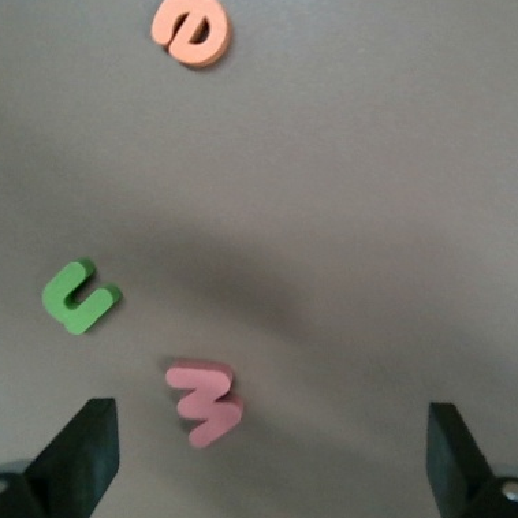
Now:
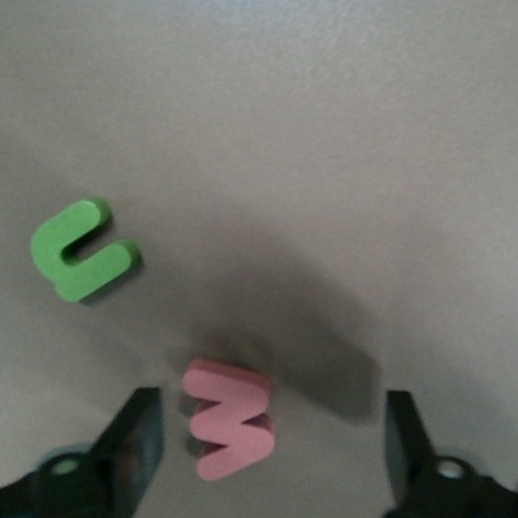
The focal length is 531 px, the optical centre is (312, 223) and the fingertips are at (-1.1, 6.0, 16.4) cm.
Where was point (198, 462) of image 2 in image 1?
[189, 435]
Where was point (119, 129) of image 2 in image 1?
[89, 206]
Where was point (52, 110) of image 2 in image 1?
[40, 202]
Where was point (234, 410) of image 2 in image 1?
[207, 393]
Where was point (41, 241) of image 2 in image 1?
[49, 295]
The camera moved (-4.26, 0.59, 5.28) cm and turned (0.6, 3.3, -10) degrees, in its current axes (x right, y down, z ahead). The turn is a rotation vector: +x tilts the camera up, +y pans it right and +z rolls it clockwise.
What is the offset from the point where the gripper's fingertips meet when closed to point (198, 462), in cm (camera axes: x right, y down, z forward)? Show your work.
In image 1: (189, 435)
Lens distortion: small
Without the rotation = (189, 435) rotated by (-0.6, -3.3, 10) degrees = (119, 417)
Parallax in x = 119 - 198 = -79 px
Pixels from centre = 119 - 312 = -193 px
Depth = (focal length * move right - pixels from centre * move ahead) / parallax = (531 * (-4.26) - (-193) * 5.28) / (-79) = (-2262.06 - (-1019.04)) / (-79) = -1243.02 / (-79) = 15.7 cm
Right of the camera = (x - centre x) * depth / focal length = (198 - 312) * 15.7 / 531 = -3.4 cm
Down from the camera = (y - centre y) * depth / focal length = (462 - 223) * 15.7 / 531 = 7.1 cm
Offset = (right, down, depth) - fingertips = (-3.4, 7.1, 15.7) - (-1.1, 6.0, 16.4) = (-2.3, 1.1, -0.7) cm
Between the fingers? maybe
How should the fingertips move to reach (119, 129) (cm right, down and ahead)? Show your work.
In image 1: (89, 206)
Lens distortion: small
Without the rotation = (89, 206) rotated by (-0.6, -3.3, 10) degrees = (58, 169)
Parallax in x = 58 - 119 = -61 px
Pixels from centre = 58 - 312 = -254 px
Depth = (focal length * move right - pixels from centre * move ahead) / parallax = (531 * (-4.26) - (-254) * 5.28) / (-61) = (-2262.06 - (-1341.12)) / (-61) = -920.94 / (-61) = 15.1 cm
Right of the camera = (x - centre x) * depth / focal length = (119 - 312) * 15.1 / 531 = -5.5 cm
Down from the camera = (y - centre y) * depth / focal length = (129 - 223) * 15.1 / 531 = -2.7 cm
Offset = (right, down, depth) - fingertips = (-5.5, -2.7, 15.1) - (-1.1, 6.0, 16.4) = (-4.4, -8.7, -1.3) cm
Between the fingers? no
